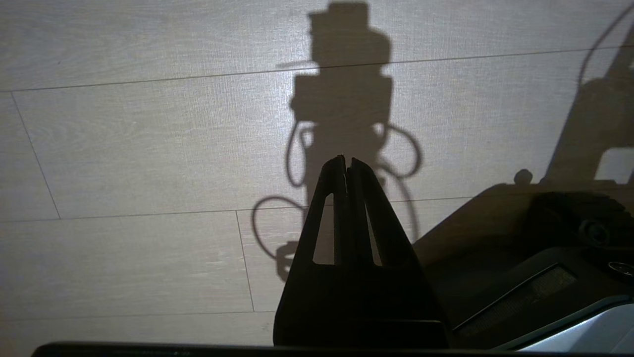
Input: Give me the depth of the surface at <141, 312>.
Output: 573mm
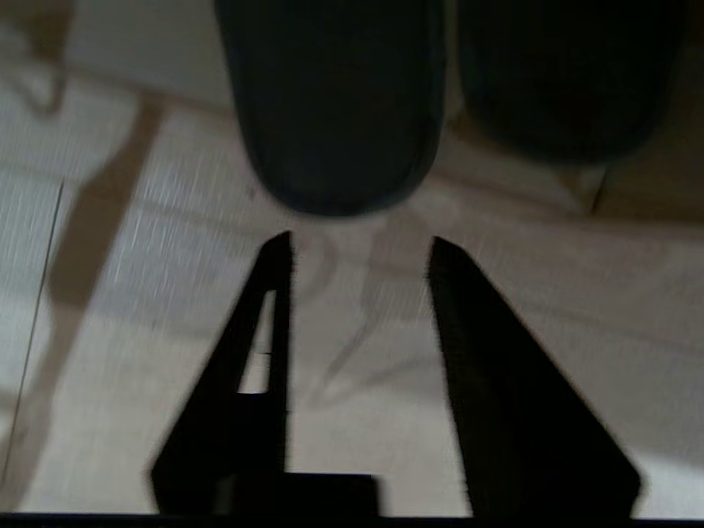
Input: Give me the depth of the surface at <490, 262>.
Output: 286mm
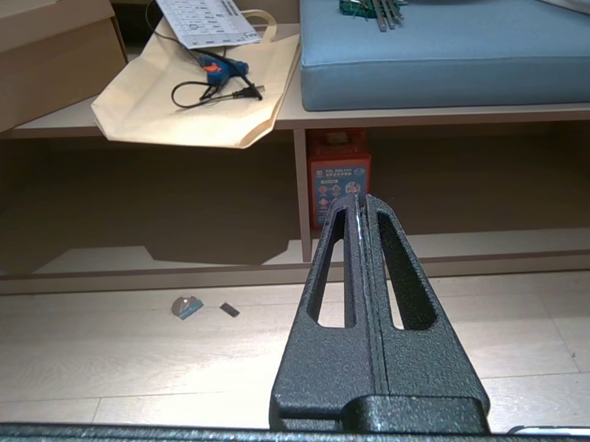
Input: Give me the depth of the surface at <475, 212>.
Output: 974mm
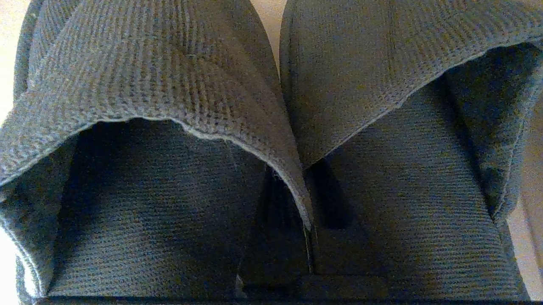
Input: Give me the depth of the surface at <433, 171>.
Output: 149mm
